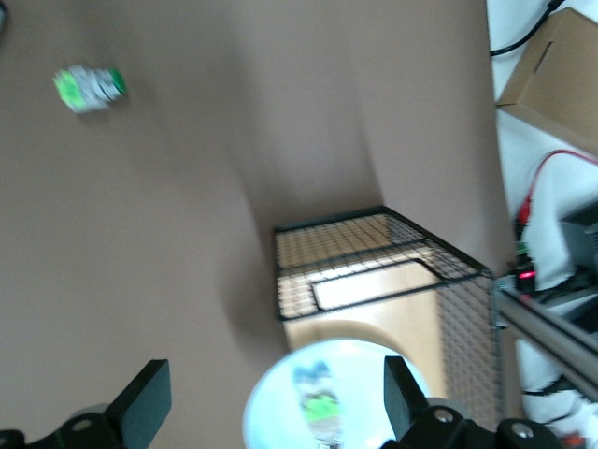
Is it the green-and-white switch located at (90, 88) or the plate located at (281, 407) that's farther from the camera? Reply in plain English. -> Given the green-and-white switch located at (90, 88) and the plate located at (281, 407), the farther one from the lens is the green-and-white switch.
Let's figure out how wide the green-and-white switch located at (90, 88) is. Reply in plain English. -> The true width of the green-and-white switch located at (90, 88) is 50 millimeters.
